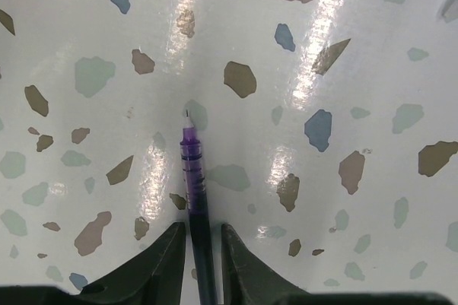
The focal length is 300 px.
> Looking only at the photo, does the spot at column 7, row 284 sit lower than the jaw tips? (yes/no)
yes
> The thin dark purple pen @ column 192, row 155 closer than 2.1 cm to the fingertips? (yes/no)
no
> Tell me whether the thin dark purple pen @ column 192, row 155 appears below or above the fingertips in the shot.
above
